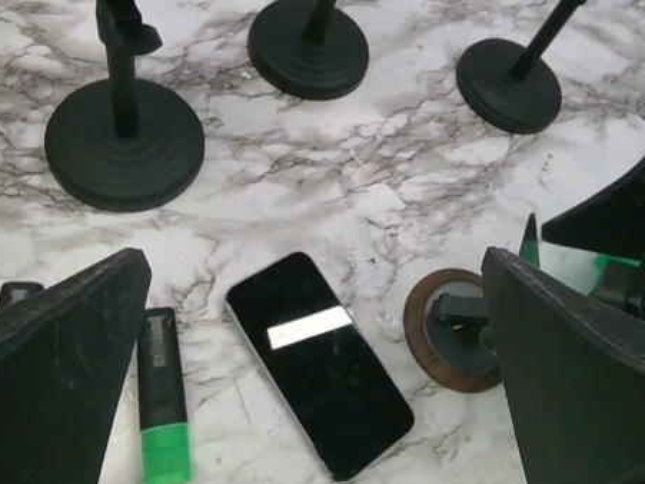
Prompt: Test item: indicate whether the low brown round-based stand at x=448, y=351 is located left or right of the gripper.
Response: Right, as far as I can tell.

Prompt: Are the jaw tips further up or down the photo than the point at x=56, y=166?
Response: The jaw tips are further down in the photo.

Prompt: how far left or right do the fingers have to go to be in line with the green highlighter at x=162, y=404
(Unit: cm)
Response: I'd say 10.0cm left.

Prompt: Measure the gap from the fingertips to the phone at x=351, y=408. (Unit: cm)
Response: It's 25.2cm.

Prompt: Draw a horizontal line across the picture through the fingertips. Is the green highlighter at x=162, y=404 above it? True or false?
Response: False.

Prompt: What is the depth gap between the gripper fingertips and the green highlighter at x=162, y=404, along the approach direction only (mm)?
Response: 34mm from the fingertips.

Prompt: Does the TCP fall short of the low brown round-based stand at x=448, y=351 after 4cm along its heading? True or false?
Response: true

